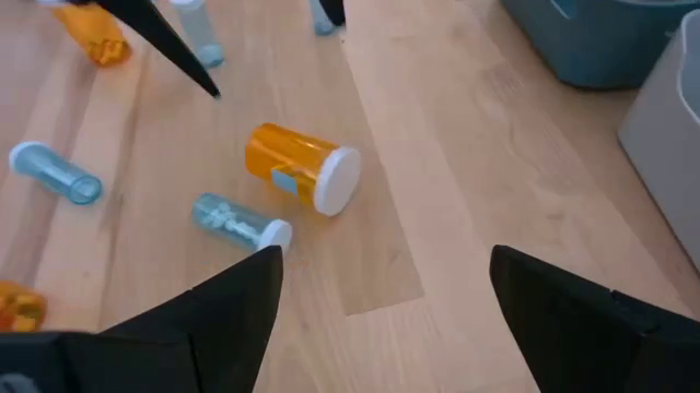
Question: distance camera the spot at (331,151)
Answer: around 8.4 inches

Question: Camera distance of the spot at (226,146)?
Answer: around 10.8 inches

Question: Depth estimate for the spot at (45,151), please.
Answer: around 10.0 inches

